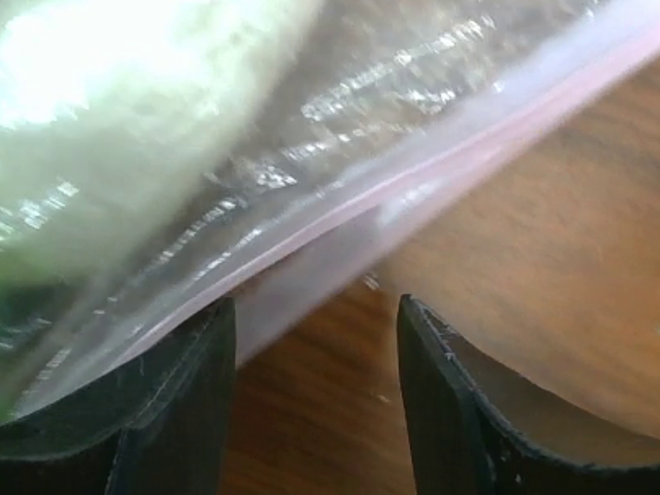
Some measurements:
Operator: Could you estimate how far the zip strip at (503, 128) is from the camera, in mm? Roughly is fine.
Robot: Around 158 mm
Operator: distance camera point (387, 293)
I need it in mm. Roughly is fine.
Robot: Around 162 mm
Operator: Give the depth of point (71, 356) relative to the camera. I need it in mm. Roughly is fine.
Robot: Around 155 mm
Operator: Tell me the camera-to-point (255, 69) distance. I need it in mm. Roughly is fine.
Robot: Around 134 mm
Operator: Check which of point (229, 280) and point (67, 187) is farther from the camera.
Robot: Point (229, 280)
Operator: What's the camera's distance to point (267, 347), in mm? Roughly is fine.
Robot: Around 161 mm
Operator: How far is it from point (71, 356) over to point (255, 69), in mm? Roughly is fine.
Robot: Around 82 mm
